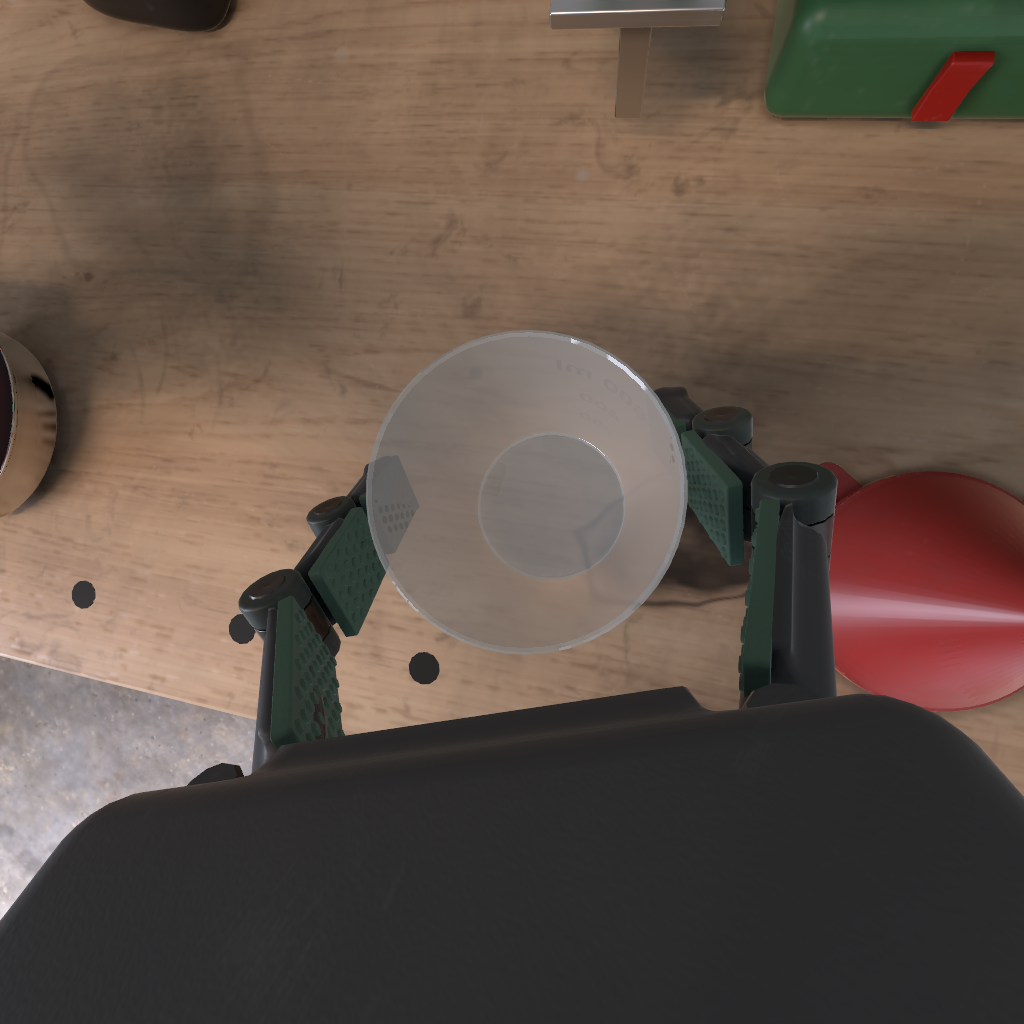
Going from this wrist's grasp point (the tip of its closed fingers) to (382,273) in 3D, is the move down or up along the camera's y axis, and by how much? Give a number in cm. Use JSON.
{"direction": "up", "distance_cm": 12.9}

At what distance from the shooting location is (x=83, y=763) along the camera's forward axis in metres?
1.34

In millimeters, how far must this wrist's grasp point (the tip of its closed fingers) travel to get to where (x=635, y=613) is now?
126

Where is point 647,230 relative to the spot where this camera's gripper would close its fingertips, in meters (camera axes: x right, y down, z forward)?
(0.071, -0.140, 0.088)

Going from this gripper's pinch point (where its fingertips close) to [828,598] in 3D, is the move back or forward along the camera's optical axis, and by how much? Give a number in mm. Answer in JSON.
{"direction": "back", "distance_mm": 86}

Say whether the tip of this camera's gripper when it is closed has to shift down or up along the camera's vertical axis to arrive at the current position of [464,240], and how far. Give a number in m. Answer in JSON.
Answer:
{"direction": "up", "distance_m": 0.144}

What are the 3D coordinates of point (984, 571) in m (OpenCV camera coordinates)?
(0.179, 0.023, 0.178)

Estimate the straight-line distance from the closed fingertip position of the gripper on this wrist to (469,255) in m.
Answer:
0.17

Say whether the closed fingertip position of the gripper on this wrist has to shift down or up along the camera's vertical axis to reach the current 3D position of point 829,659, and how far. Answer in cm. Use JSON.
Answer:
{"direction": "down", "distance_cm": 3.8}

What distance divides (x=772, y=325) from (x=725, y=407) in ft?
0.48

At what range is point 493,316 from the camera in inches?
10.67

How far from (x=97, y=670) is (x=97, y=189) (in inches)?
12.74

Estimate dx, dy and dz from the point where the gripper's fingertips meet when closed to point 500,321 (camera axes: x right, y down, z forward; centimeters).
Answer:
(-1.1, -9.5, 10.1)

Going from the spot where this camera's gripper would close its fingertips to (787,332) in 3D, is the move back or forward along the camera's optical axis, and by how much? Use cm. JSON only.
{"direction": "forward", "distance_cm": 7.5}

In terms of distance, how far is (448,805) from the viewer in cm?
4.2

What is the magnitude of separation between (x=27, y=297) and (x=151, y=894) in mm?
455

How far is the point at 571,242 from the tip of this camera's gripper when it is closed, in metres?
0.17

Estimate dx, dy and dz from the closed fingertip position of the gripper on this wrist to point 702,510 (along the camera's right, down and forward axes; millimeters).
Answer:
(49, 15, -39)

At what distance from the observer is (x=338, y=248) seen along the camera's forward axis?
0.946ft

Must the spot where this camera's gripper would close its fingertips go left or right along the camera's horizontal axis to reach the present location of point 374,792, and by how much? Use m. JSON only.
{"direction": "left", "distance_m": 0.017}
